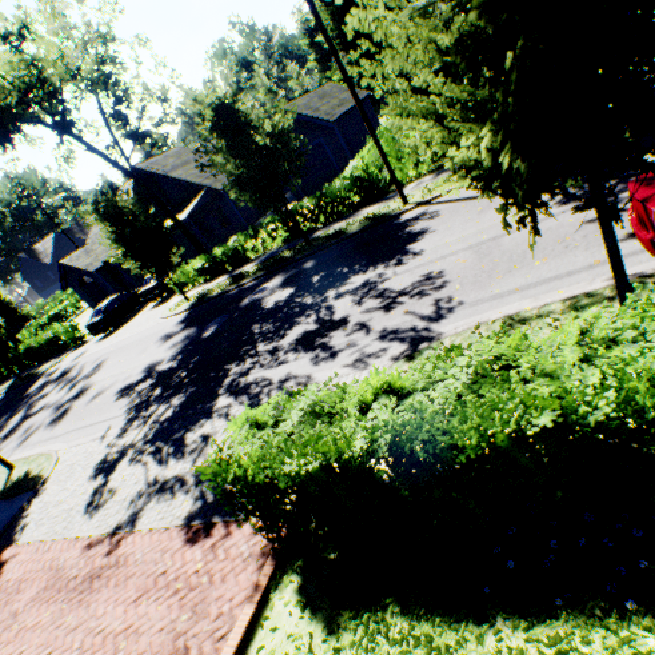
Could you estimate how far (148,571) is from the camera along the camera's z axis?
23.2 feet

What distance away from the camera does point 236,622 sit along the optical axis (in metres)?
5.19

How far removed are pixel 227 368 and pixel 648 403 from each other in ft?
36.5

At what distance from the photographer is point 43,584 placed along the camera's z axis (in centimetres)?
842

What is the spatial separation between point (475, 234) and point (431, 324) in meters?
3.85

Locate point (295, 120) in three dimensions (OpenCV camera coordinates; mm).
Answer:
(-1915, -13321, 28628)

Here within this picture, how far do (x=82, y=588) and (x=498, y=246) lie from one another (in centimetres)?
1071

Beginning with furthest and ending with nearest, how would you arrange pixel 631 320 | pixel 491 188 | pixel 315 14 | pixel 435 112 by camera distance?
pixel 315 14, pixel 491 188, pixel 435 112, pixel 631 320

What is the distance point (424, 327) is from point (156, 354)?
44.1 ft

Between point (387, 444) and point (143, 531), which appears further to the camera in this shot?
point (143, 531)

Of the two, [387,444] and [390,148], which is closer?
[387,444]

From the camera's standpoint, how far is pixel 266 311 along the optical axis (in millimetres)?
15239

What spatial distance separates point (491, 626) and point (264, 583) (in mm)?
2985

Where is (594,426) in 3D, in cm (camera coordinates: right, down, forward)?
(221, 82, 331)

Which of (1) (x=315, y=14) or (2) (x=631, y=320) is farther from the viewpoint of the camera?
(1) (x=315, y=14)

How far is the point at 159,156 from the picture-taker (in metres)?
35.8

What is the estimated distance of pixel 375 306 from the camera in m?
10.7

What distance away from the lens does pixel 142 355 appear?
64.5 ft

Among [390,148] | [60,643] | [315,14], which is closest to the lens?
[60,643]

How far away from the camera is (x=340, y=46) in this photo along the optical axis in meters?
54.2

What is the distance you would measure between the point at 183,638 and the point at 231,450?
8.11 feet

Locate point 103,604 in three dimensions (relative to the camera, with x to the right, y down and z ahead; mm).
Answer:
(-3520, 4414, 6902)

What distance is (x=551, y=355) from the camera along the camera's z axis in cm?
383
